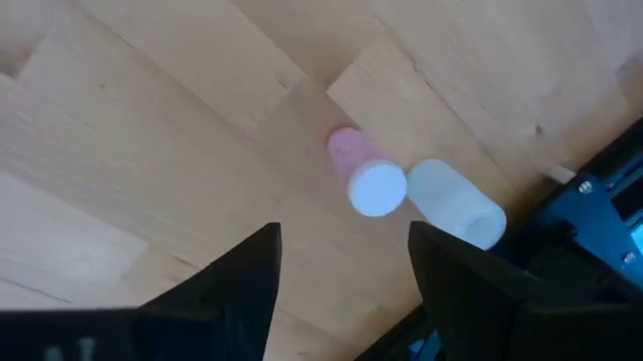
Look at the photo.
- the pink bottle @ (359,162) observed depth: 151 mm
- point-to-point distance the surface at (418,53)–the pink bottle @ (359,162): 81 mm
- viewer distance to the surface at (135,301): 228 mm
